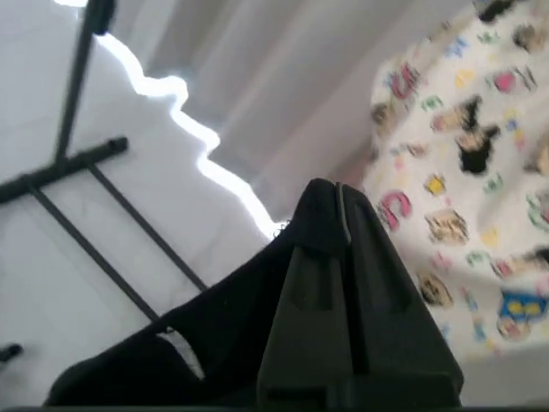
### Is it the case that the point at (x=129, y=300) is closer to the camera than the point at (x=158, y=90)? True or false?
true

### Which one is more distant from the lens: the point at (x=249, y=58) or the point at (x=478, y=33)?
the point at (x=249, y=58)

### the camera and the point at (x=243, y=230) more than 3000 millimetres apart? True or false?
false

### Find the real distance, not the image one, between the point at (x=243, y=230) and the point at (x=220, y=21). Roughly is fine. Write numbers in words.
five hundred seventy-nine millimetres

